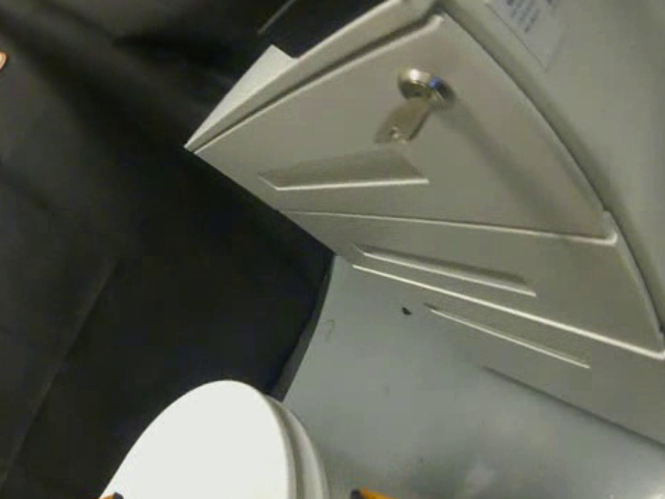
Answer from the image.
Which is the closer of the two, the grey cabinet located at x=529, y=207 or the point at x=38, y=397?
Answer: the grey cabinet located at x=529, y=207
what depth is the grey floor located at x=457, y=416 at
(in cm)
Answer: 65.1 cm
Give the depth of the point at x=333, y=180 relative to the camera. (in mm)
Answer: 308 mm
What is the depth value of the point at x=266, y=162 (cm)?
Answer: 34.5 cm
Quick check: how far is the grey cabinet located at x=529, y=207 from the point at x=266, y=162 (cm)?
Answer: 21.1 cm
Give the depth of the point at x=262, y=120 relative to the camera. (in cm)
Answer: 27.0 cm
